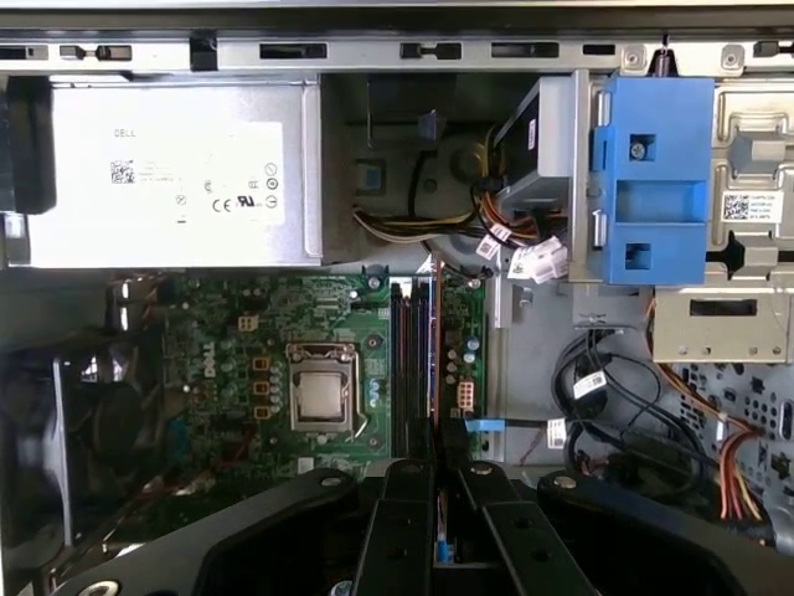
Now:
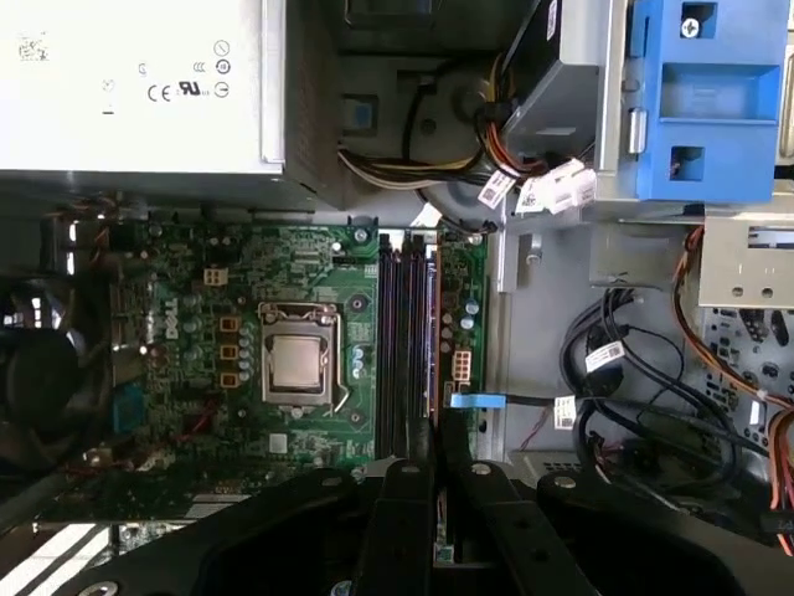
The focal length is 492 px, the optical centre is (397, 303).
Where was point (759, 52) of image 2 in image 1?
[690, 171]
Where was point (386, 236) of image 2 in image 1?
[397, 284]
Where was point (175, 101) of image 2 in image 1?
[234, 211]
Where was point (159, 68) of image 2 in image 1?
[221, 186]
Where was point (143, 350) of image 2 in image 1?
[186, 388]
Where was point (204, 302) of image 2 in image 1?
[237, 344]
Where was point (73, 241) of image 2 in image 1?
[126, 297]
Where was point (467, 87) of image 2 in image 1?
[463, 149]
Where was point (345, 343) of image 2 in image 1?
[363, 377]
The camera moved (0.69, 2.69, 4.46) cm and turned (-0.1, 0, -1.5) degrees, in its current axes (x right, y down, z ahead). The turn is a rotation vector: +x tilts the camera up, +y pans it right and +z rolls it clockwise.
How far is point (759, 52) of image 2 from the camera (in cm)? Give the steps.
In image 1: (690, 171)
Lens distortion: small
With the camera's turn undone = (690, 171) rotated by (0.1, 0, 1.5) degrees = (694, 178)
Shift in y = 178 - 52 = 126 px
Pixels from centre = 178 - 303 = -125 px
Depth = (focal length * move down - pixels from centre * move ahead) / shift = (492 * 2.69 - (-125) * 4.46) / 126 = (1323.48 - (-557.5)) / 126 = 1880.98 / 126 = 14.9 cm
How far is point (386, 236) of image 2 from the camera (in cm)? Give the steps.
In image 1: (397, 284)
Lens distortion: small
With the camera's turn undone = (397, 284) rotated by (0.1, 0, 1.5) degrees = (398, 283)
Shift in y = 283 - 236 = 47 px
Pixels from centre = 283 - 303 = -20 px
Depth = (focal length * move down - pixels from centre * move ahead) / shift = (492 * 2.69 - (-20) * 4.46) / 47 = (1323.48 - (-89.2)) / 47 = 1412.68 / 47 = 30.1 cm
